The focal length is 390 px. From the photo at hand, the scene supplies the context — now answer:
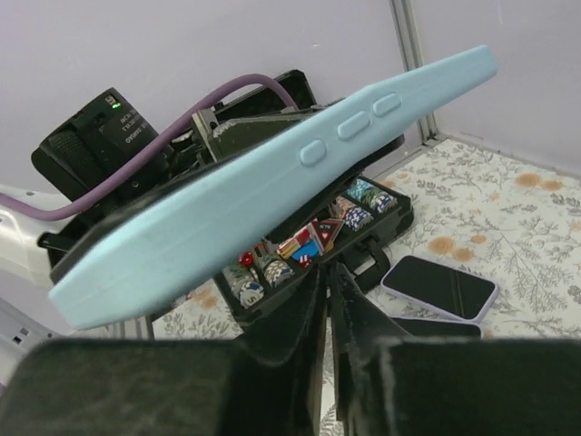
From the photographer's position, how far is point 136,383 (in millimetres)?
33

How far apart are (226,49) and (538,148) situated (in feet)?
1.884

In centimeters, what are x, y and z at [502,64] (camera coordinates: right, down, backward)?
(35.7, -26.0, -62.8)

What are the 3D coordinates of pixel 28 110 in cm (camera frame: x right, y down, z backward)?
(-39.5, -16.3, -63.4)

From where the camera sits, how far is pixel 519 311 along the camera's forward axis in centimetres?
45.0

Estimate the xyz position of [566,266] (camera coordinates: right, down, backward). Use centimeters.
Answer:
(35.6, 6.3, -47.0)

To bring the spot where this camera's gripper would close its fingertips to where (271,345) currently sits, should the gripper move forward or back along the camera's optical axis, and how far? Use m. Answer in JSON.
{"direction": "back", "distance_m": 0.075}

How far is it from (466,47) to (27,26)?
2.280ft

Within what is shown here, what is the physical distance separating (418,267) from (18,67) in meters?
0.652

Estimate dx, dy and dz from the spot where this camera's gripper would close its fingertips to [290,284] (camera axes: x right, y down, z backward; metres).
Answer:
(-0.014, 0.076, -0.421)

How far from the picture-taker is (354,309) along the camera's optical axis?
96 mm

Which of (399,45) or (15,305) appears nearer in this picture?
(15,305)

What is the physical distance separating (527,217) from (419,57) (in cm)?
42.7

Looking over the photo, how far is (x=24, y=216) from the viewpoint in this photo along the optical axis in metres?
0.297

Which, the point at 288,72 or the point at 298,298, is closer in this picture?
the point at 298,298

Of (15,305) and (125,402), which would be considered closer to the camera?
(125,402)

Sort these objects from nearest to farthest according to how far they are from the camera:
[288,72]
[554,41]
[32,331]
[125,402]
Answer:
[125,402]
[32,331]
[554,41]
[288,72]

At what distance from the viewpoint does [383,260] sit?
1.920 ft

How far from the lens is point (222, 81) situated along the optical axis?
71.5 centimetres

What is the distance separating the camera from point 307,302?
0.343 ft

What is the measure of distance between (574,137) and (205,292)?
0.677 meters

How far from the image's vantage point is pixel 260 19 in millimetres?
698

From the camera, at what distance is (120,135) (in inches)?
9.64

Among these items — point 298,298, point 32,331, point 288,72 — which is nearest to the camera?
point 298,298

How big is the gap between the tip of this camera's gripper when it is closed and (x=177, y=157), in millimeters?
153

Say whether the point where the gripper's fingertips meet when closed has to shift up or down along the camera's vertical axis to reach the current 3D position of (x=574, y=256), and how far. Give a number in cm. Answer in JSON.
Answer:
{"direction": "down", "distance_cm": 3.0}

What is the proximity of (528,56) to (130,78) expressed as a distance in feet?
2.086
